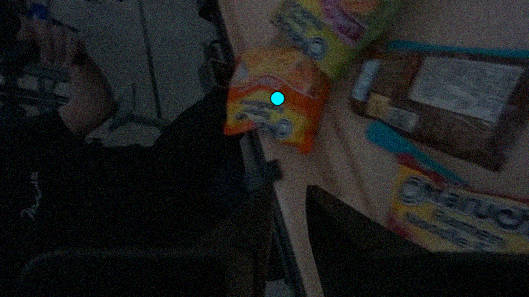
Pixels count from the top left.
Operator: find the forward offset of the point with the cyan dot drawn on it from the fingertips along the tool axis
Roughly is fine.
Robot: 187 mm
